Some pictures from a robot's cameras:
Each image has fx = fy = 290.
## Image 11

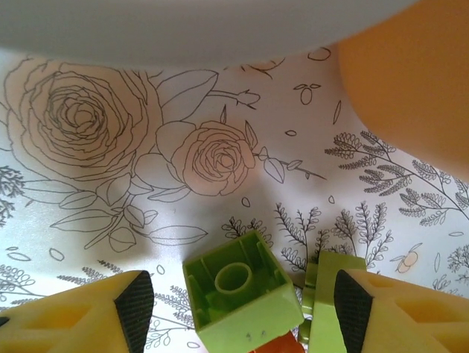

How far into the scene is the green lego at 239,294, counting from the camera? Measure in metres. 0.089 m.
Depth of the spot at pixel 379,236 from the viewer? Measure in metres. 0.136 m.
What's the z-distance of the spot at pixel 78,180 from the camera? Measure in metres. 0.088 m.
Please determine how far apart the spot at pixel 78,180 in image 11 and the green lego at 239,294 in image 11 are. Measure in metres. 0.060 m.
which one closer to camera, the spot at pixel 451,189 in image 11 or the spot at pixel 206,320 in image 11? The spot at pixel 206,320 in image 11.
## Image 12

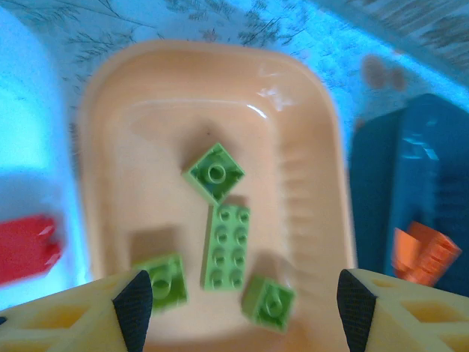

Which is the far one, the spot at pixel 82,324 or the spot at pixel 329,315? The spot at pixel 329,315.
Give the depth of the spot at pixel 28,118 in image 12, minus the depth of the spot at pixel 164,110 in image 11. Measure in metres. 0.092 m.
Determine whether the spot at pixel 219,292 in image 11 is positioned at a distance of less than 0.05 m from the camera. No.
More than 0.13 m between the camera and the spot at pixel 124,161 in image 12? Yes.
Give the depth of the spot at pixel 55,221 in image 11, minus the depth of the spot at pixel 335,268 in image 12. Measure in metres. -0.123 m.
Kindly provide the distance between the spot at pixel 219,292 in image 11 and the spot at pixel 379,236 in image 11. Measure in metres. 0.086 m.
